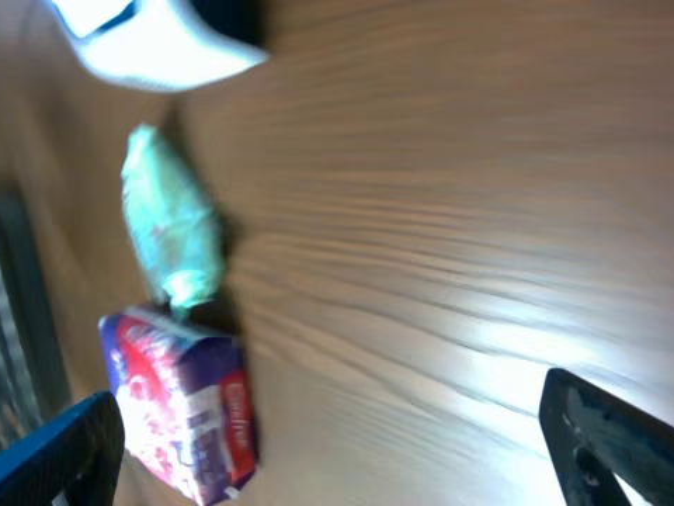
### A gripper heading camera-left to come level with the pale green packet at pixel x=170, y=212 halts here. Which error is this, overshot or stopped short?
Stopped short

### Which border of the frame, left or right, lies nearest the white barcode scanner?
Left

### If a gradient fades the image to black at its bottom edge, which of the pale green packet at pixel x=170, y=212 or the white barcode scanner would be dimmed more?
The pale green packet

### Laying a cloth over one half of the frame, right or left, which half leaves the white barcode scanner uncovered?
Right

